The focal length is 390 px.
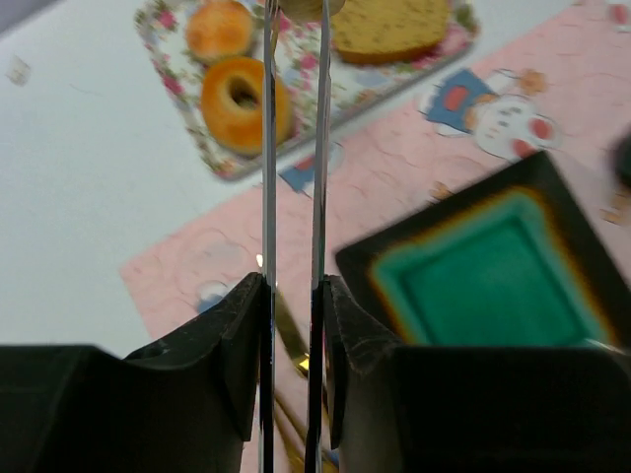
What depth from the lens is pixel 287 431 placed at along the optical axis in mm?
340

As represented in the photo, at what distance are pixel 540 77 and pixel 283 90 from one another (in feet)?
0.794

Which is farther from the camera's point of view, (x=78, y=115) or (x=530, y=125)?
(x=78, y=115)

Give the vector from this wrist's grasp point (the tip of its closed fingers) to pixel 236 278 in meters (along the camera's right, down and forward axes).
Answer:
(-0.063, 0.019, 0.217)

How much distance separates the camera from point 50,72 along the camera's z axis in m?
0.415

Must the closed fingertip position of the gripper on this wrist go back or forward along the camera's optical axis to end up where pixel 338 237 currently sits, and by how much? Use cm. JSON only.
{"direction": "forward", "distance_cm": 21.2}

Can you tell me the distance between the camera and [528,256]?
0.333 metres

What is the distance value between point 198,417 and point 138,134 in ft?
1.290

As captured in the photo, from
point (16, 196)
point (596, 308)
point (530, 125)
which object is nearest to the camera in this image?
point (596, 308)

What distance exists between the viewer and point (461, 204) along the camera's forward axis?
33.3 centimetres

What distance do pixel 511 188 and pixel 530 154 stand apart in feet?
0.107

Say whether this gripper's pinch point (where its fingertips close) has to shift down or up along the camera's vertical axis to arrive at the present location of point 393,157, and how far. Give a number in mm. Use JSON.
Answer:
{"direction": "up", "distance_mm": 95}

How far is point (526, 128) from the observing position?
35.4 centimetres

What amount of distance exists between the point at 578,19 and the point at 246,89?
1.053ft

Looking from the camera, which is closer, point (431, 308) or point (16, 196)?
point (431, 308)

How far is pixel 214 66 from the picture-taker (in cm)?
35.4

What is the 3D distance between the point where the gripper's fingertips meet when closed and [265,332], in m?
0.022

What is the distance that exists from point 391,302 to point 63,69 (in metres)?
0.420

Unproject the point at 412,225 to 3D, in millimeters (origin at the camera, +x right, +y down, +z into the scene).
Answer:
(90, -13, 334)

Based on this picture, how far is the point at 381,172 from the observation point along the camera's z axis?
1.196ft

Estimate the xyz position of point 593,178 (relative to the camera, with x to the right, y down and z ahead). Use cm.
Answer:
(25.4, -5.5, 34.2)

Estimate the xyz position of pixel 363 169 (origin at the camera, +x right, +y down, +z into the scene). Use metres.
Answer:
(0.052, -0.066, 0.367)

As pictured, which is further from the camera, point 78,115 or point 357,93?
point 78,115

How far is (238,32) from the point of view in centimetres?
36.0

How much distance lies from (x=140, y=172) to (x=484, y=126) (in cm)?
33.8

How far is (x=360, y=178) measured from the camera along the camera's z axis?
36.6cm

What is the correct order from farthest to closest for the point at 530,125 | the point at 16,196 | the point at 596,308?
the point at 16,196 > the point at 530,125 > the point at 596,308
